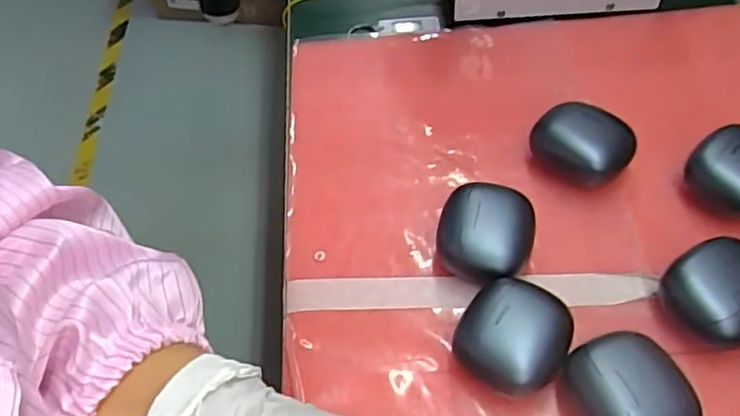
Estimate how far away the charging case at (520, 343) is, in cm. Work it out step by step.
Opposite edges: (544, 289), (485, 383)
Physical span ≈ 5.4 cm
Span in pixels = √((544 - 485)² + (383 - 289)²) = 111 px
Focal length ≈ 640 px
Distance = focal length · physical span / span in pixels = 640 · 5.4 / 111 = 31.1 cm
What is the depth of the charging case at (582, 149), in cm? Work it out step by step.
Opposite edges: (538, 119), (625, 166)
Physical span ≈ 5.9 cm
Span in pixels = √((625 - 538)² + (166 - 119)²) = 99 px
Distance = focal length · physical span / span in pixels = 640 · 5.9 / 99 = 38.1 cm
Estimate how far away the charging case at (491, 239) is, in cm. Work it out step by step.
Opposite edges: (482, 182), (482, 284)
Physical span ≈ 5.6 cm
Span in pixels = 284 - 182 = 102 px
Distance = focal length · physical span / span in pixels = 640 · 5.6 / 102 = 35.1 cm
